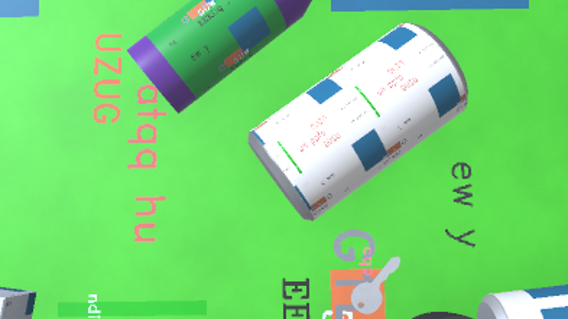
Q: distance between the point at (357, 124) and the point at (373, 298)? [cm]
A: 12
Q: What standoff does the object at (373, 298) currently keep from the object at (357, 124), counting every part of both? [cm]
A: 5
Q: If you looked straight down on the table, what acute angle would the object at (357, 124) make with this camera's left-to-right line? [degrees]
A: 36
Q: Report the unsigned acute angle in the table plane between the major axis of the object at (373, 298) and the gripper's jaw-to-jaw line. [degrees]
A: 59
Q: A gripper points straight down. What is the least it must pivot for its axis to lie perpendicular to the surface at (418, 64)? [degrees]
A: 4
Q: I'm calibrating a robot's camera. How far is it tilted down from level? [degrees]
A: 81
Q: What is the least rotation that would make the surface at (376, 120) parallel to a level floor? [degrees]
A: 17
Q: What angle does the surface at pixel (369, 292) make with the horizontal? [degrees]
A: 1
